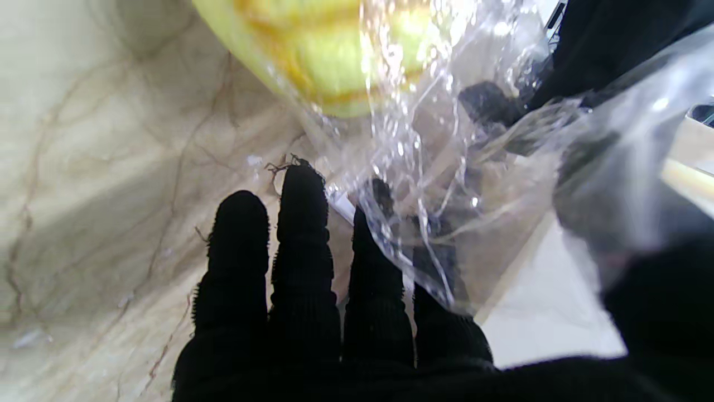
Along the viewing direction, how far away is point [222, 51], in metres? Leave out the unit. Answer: 0.150
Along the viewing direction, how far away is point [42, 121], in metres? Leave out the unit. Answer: 0.111
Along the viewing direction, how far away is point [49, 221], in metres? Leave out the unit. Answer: 0.133
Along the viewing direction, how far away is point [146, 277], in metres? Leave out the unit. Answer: 0.201
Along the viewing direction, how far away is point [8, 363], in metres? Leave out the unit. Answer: 0.157
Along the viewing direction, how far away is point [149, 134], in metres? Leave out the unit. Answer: 0.146
